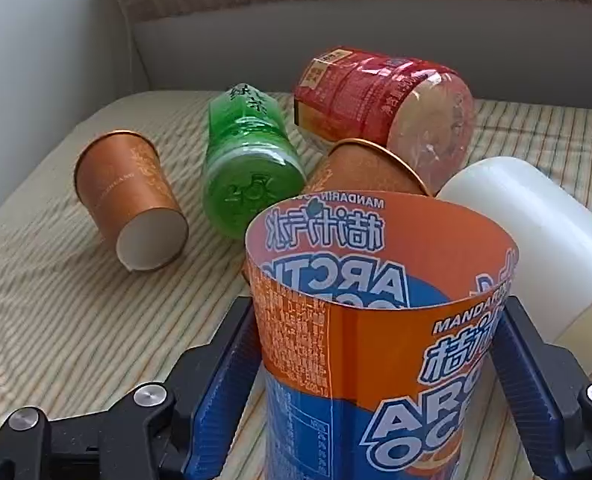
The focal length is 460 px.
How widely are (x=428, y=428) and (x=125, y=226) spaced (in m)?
0.217

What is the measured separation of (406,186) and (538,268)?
0.078 meters

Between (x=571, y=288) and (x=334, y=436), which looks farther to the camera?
(x=571, y=288)

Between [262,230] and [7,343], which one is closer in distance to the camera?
[262,230]

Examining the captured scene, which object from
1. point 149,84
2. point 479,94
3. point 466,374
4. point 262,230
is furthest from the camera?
point 149,84

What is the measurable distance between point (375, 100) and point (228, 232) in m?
0.115

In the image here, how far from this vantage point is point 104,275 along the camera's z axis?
0.993 ft

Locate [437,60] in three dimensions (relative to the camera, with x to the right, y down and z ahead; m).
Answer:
(0.141, -0.183, 0.428)

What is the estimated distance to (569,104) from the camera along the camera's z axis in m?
0.387

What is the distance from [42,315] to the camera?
291 mm

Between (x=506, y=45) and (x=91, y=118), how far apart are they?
482 millimetres

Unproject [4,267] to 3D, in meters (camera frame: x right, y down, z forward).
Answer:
(-0.255, 0.031, 0.340)

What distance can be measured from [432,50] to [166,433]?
0.445m

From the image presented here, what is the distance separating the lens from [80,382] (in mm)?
244

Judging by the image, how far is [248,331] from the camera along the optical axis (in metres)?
0.107

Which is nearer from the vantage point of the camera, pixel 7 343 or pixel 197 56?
pixel 7 343

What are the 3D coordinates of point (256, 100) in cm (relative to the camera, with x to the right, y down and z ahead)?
(-3.0, -9.8, 31.4)

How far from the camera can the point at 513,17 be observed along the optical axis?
1.176ft

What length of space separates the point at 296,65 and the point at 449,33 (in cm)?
18.8

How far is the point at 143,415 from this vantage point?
0.077m

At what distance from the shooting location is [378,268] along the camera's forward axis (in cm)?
12.5

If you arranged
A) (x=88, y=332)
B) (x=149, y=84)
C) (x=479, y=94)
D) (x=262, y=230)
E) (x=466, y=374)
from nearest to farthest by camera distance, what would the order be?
1. (x=466, y=374)
2. (x=262, y=230)
3. (x=88, y=332)
4. (x=479, y=94)
5. (x=149, y=84)

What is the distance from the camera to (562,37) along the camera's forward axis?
34.6 centimetres
